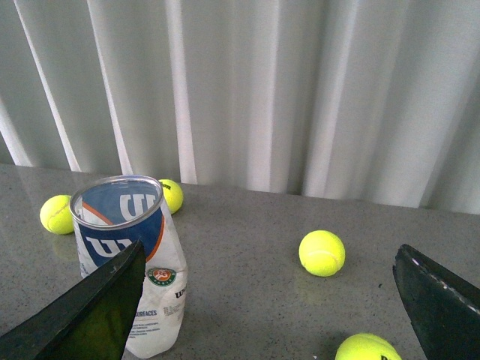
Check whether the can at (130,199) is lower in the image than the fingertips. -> no
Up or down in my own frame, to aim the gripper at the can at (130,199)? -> down
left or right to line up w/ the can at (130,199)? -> left
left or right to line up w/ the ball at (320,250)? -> right
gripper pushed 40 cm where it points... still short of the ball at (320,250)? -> no
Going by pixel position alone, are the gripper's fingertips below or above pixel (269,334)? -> above
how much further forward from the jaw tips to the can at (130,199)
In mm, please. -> approximately 132 mm
